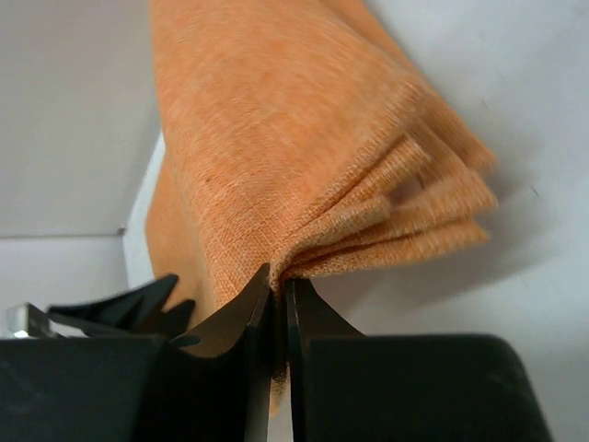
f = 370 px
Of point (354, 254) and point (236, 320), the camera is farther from point (354, 254).
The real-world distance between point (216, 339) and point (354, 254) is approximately 0.070 m.
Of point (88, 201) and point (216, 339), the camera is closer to point (216, 339).
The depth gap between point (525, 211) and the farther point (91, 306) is 0.206 m.
